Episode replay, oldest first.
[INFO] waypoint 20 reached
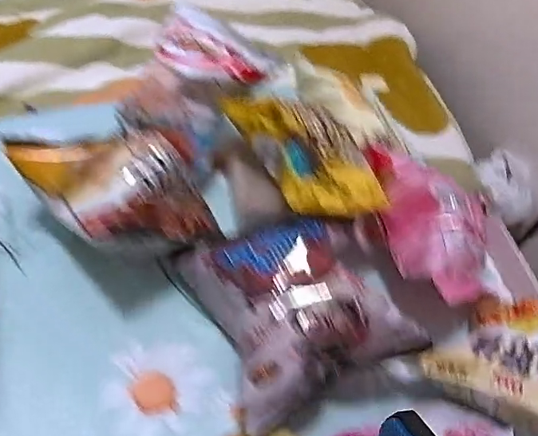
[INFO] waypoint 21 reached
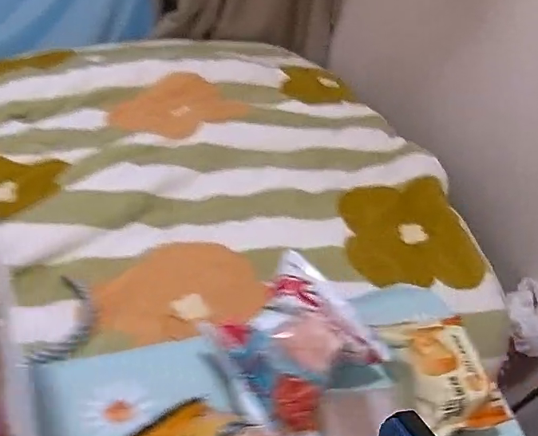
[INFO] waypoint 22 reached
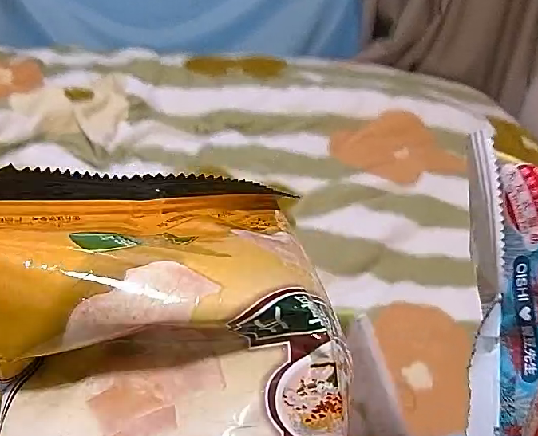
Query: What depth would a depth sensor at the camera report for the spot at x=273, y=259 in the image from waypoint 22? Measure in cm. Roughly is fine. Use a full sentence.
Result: The camera sees the spot at x=273, y=259 in the image from waypoint 22 at a depth of 10 centimeters.
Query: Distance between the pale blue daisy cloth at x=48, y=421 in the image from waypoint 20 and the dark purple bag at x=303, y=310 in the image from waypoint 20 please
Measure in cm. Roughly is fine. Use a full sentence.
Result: The real-world distance between the pale blue daisy cloth at x=48, y=421 in the image from waypoint 20 and the dark purple bag at x=303, y=310 in the image from waypoint 20 is approximately 15 centimeters.
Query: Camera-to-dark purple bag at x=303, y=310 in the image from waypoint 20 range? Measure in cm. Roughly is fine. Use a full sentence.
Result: The camera's distance to the dark purple bag at x=303, y=310 in the image from waypoint 20 comes out to 24 centimeters.
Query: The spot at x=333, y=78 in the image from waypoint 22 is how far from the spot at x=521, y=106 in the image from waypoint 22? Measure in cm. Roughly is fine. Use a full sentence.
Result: The vector from the spot at x=521, y=106 in the image from waypoint 22 to the spot at x=333, y=78 in the image from waypoint 22 has a length of 72 centimeters.
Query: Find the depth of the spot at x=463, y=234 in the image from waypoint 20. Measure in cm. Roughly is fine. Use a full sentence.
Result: The spot at x=463, y=234 in the image from waypoint 20 has a depth from the camera of 29 centimeters.
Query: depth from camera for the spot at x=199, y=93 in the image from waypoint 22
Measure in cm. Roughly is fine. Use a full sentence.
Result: The estimated depth of the spot at x=199, y=93 in the image from waypoint 22 from the camera is 101 centimeters.
